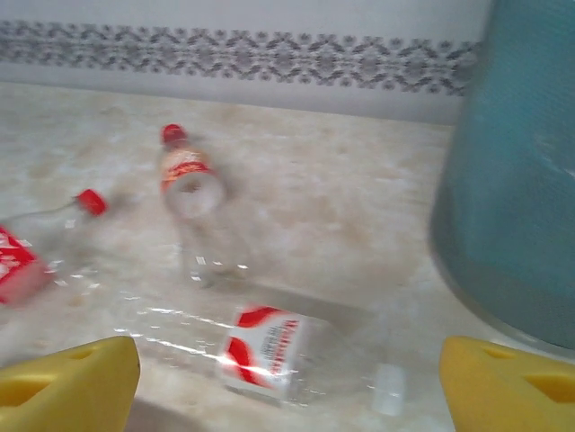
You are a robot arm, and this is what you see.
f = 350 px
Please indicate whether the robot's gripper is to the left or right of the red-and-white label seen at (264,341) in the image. Right.
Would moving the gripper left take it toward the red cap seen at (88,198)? Yes.
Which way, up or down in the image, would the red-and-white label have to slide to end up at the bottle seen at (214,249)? Up.
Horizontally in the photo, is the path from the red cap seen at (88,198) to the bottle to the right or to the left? Right.
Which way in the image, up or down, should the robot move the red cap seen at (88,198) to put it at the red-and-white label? Down.
